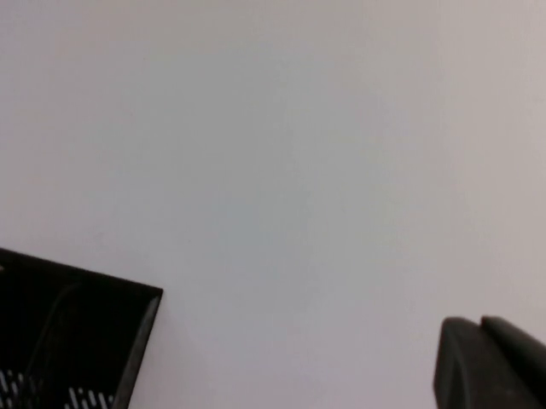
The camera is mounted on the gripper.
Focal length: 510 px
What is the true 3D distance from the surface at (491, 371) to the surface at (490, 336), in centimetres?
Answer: 1.5 cm.
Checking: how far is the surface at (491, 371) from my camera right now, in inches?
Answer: 3.4 in.
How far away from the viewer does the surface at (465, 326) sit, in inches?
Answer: 4.2 in.
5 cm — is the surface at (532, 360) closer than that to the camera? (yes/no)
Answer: No.
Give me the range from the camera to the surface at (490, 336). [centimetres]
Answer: 10.1 cm.
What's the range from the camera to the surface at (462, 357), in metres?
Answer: 0.093 m.
